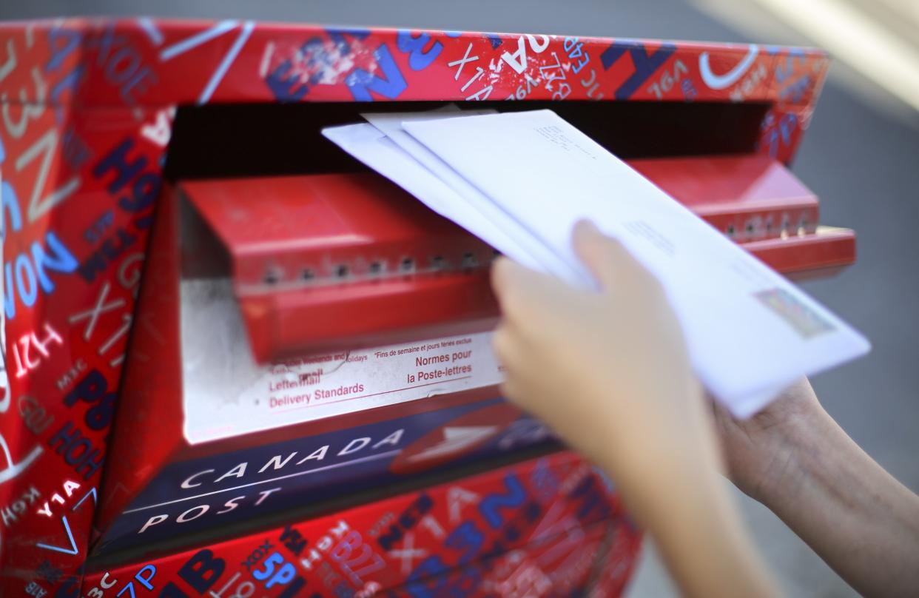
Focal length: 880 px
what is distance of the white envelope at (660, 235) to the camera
I'd say 38 cm.

